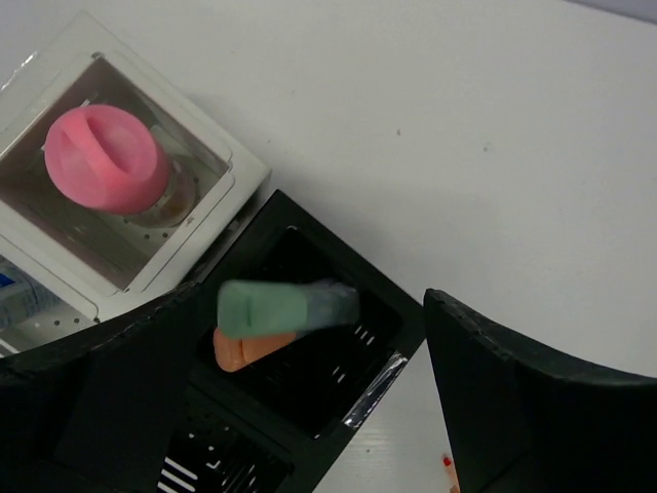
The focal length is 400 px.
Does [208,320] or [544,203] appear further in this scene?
[544,203]

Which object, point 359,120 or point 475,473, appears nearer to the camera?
point 475,473

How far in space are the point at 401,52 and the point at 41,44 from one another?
27.1 centimetres

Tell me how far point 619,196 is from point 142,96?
16.23 inches

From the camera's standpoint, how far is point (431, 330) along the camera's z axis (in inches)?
5.41

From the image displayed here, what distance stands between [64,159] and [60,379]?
0.113 metres

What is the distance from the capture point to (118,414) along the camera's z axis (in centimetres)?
9.1

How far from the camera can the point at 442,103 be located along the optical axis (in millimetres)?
343

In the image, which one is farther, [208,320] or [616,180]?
[616,180]

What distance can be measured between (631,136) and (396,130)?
236 millimetres

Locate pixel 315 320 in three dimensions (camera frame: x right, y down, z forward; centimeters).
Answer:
(-0.7, 3.6, 20.3)

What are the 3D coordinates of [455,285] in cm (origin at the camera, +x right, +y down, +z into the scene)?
(11.0, 3.0, 35.0)

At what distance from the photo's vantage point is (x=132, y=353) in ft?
0.319

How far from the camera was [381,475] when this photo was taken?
34.2 centimetres

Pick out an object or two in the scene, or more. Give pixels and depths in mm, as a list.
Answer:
- white bin (242, 169): 186 mm
- green marker (276, 307): 181 mm
- pink-capped bottle (106, 159): 150 mm

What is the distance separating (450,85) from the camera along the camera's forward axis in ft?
1.127

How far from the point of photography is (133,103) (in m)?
0.196

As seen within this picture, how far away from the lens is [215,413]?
0.618ft
